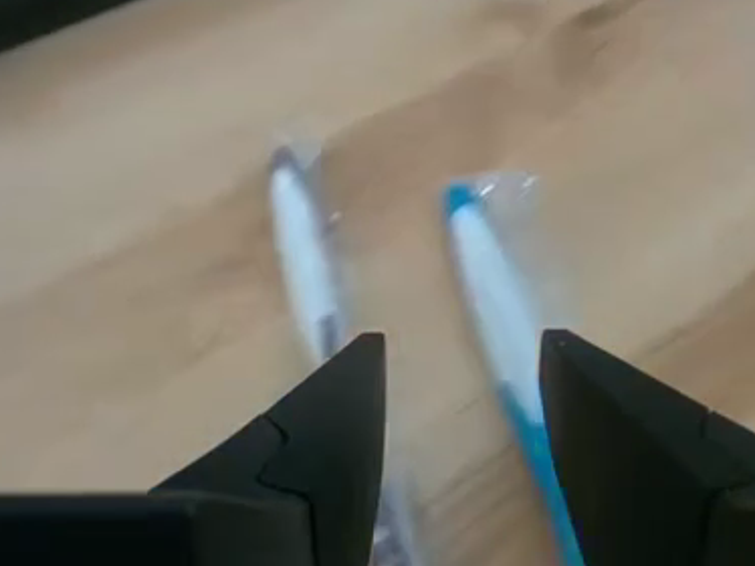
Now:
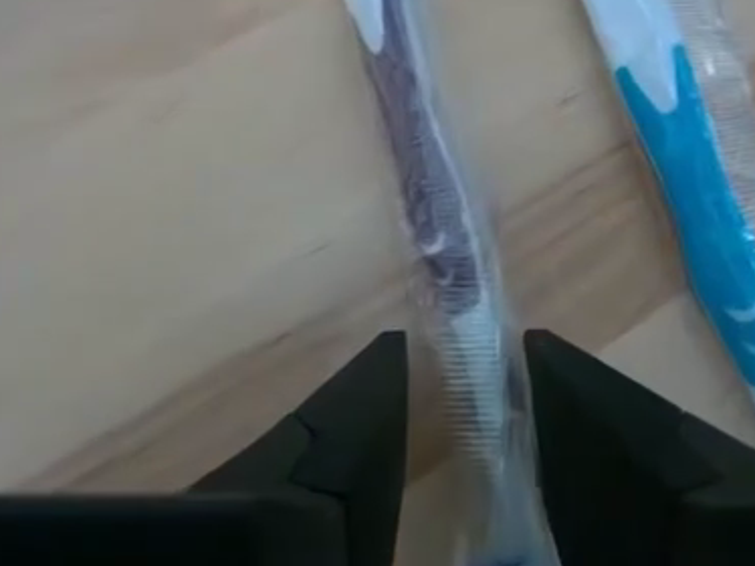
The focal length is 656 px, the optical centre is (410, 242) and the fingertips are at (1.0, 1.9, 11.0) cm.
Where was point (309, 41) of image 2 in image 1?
[260, 359]
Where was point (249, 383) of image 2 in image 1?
out of view
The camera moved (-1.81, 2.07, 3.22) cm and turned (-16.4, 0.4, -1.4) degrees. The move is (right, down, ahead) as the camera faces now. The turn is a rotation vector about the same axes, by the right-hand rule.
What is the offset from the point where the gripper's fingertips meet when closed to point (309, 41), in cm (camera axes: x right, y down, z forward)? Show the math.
In image 1: (260, 359)
Lens distortion: small
Without the rotation = (260, 359) rotated by (16.4, -0.4, 1.4) degrees = (256, 166)
Disparity in y = 166 − 41 = 125 px
Pixels from centre = 166 − 242 = -76 px
Depth = (focal length × move down − pixels from centre × move ahead) ÷ disparity = (656 × 2.07 − (-76) × 3.22) ÷ 125 = (1357.92 − (-244.72)) ÷ 125 = 1602.64 ÷ 125 = 12.8 cm
Right of the camera = (x − centre x) × depth ÷ focal length = (309 − 410) × 12.8 ÷ 656 = -2.0 cm
Down from the camera = (y − centre y) × depth ÷ focal length = (41 − 242) × 12.8 ÷ 656 = -3.9 cm
From the fingertips = (right, down, depth) − fingertips = (-2.0, -3.9, 12.8) − (1.0, 1.9, 11.0) = (-3.0, -5.8, 1.8) cm
Would closing now pinch that exact spot? no
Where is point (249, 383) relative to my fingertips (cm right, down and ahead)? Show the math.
In image 1: out of view, so can't triangulate
Depth ≈ 10.8 cm
Right of the camera = (x − centre x) × depth ÷ focal length = (249 − 410) × 10.8 ÷ 656 = -2.7 cm
Down from the camera = (y − centre y) × depth ÷ focal length = (383 − 242) × 10.8 ÷ 656 = 2.3 cm
From the fingertips = (right, down, depth) − fingertips = (-2.7, 2.3, 10.8) − (1.0, 1.9, 11.0) = (-3.7, 0.4, -0.2) cm
Would closing now pinch that exact spot? maybe
